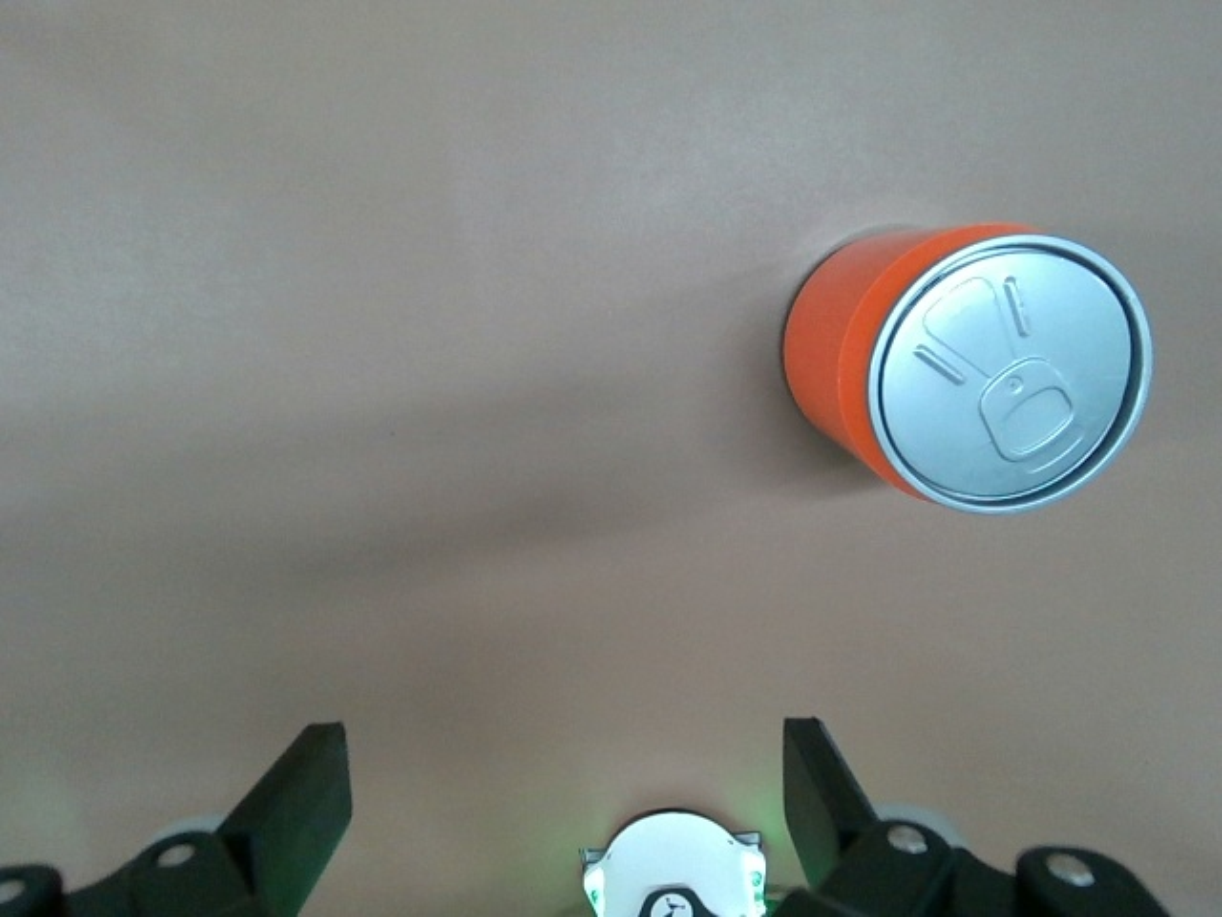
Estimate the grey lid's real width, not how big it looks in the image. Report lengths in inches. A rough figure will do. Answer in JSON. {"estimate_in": 6}
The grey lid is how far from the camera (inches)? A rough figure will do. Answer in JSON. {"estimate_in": 17}
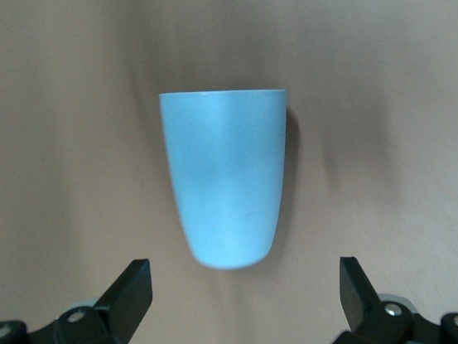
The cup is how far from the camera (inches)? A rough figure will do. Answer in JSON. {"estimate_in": 6}
